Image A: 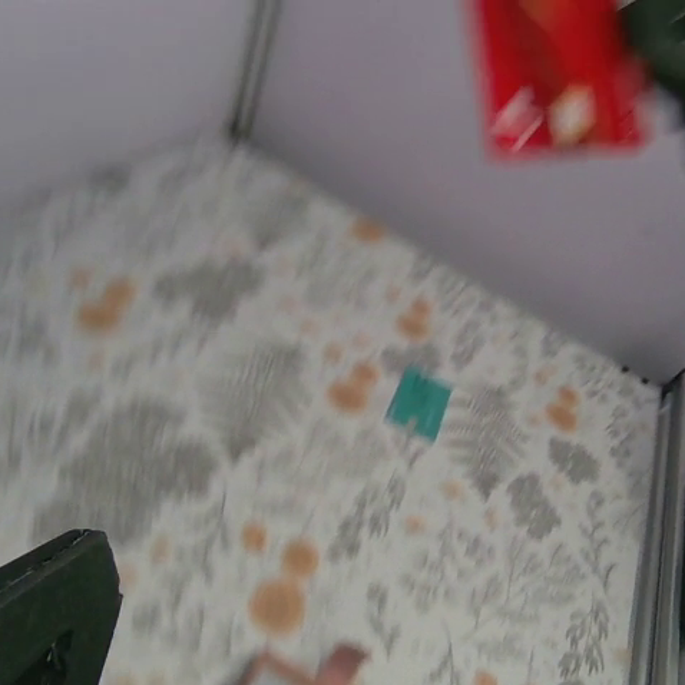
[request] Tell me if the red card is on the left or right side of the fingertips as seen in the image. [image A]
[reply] right
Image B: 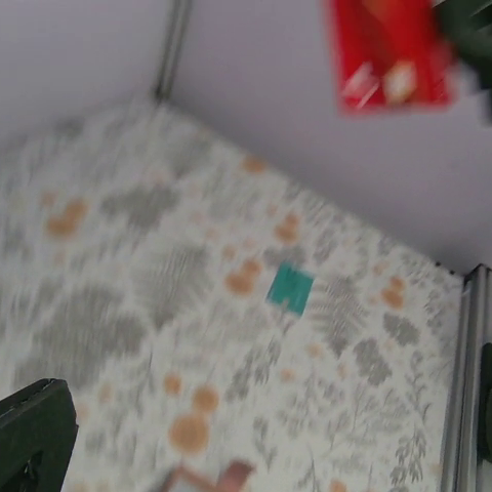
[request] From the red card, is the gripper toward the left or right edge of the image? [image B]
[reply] left
